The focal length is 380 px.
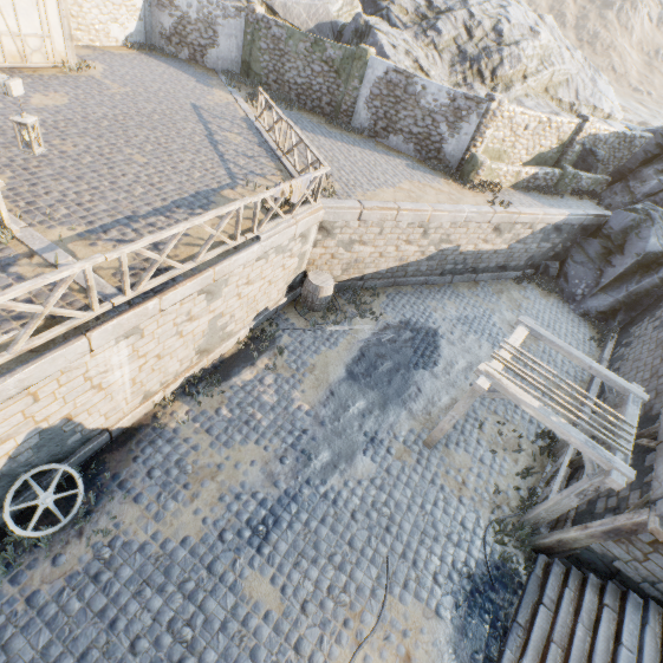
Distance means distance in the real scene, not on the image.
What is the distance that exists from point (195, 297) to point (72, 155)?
590 cm

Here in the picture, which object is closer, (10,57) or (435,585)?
(435,585)

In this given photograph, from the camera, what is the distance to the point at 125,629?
6136mm

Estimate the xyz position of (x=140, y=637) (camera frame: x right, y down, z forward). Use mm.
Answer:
(-3112, 4946, 6121)

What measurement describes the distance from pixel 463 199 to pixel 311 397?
10260 mm

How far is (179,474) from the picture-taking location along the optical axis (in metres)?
8.03

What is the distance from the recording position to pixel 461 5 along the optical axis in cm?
2285

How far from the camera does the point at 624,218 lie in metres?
17.2

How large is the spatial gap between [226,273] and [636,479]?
32.1 ft

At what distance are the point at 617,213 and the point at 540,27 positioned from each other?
1569 cm

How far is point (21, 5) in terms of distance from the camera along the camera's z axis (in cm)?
1223

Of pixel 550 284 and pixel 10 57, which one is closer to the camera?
pixel 10 57

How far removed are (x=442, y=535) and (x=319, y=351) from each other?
5.71 m

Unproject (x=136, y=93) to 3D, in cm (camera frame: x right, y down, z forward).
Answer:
(-769, -934, 1422)

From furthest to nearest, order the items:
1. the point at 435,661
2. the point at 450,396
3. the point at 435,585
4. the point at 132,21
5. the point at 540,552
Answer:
the point at 132,21 > the point at 450,396 > the point at 540,552 > the point at 435,585 > the point at 435,661

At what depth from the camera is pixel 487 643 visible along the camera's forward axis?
7.53m

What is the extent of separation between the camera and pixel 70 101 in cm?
1216

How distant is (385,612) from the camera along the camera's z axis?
7.38m

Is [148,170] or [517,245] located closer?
[148,170]

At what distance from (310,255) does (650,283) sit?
47.7ft

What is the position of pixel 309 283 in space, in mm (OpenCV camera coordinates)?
(-765, -1599, 12340)

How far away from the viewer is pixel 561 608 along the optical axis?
7.85m

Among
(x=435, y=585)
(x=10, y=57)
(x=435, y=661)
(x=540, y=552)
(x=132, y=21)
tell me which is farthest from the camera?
(x=132, y=21)
